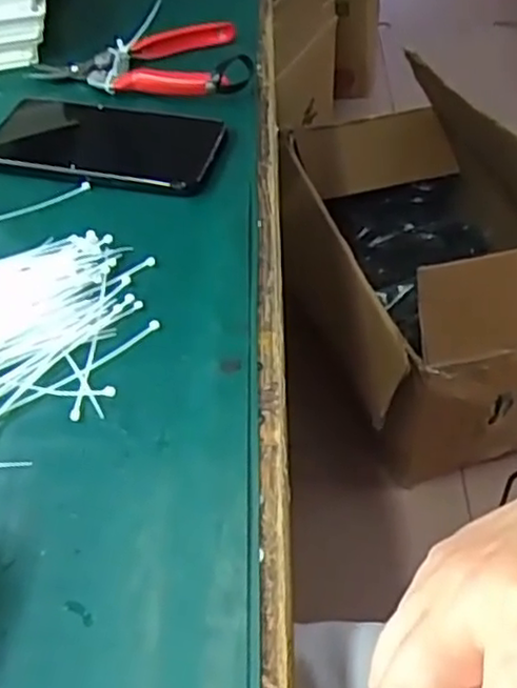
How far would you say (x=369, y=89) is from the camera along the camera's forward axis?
1.859 metres

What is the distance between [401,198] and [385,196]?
3.4 cm

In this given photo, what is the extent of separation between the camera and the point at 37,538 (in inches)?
12.84

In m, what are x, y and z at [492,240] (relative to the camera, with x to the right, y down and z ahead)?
(0.437, -0.194, 1.322)

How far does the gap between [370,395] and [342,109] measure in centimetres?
109.2

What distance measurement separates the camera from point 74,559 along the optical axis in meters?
0.318

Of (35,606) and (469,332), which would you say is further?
(469,332)

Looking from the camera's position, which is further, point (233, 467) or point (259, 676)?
point (233, 467)

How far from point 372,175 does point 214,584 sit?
114.4 centimetres

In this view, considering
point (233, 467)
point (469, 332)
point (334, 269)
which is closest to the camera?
point (233, 467)

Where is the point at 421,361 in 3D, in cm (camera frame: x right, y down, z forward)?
(21.7, 2.3, 94.6)

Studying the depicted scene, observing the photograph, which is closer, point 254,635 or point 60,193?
point 254,635

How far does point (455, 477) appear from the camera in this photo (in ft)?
3.823

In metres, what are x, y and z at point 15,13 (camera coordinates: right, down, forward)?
(-0.184, -0.252, 0.554)

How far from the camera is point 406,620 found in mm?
232

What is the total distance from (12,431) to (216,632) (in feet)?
0.476

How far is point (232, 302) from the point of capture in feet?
1.327

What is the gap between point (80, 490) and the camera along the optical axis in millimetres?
340

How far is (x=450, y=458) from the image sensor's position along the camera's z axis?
1.141 m

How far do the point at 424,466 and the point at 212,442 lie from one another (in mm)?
864

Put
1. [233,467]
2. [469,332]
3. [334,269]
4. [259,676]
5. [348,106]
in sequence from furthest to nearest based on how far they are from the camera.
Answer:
[348,106] > [334,269] > [469,332] > [233,467] > [259,676]

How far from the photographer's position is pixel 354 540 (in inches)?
43.75

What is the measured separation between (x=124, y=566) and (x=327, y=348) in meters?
0.892
